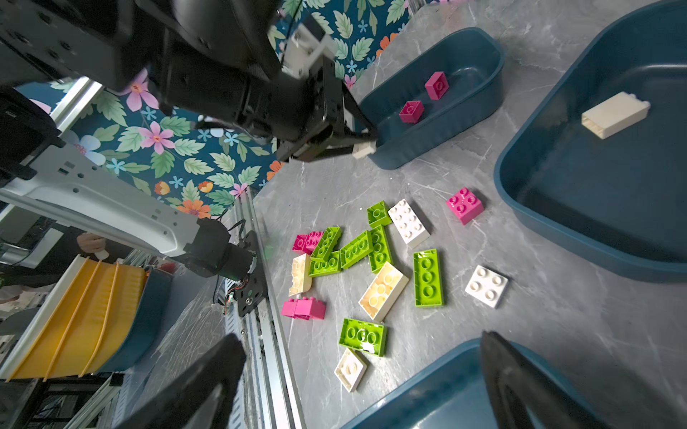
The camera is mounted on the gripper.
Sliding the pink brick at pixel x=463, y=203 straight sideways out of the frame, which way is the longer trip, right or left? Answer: left
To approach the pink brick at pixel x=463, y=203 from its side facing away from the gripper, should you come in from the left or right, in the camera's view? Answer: right
